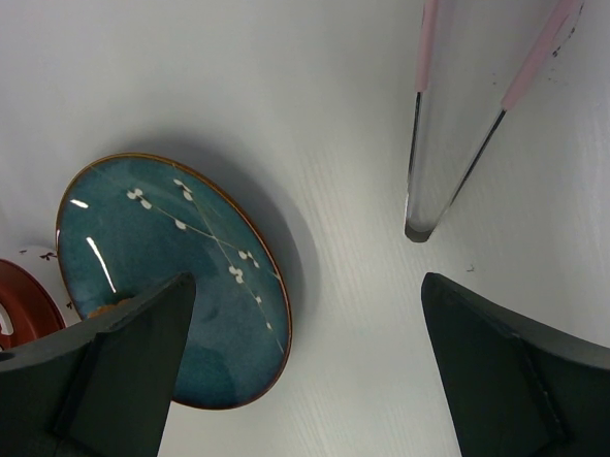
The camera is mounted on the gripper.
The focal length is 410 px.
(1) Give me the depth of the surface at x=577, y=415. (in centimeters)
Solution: 6.3 centimeters
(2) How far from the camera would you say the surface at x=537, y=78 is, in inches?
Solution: 7.5 inches
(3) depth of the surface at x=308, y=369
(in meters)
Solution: 0.313 meters
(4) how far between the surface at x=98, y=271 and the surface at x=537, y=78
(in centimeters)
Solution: 34.4 centimeters
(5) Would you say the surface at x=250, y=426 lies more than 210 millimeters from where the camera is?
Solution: Yep
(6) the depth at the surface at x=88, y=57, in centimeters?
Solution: 29.0 centimeters
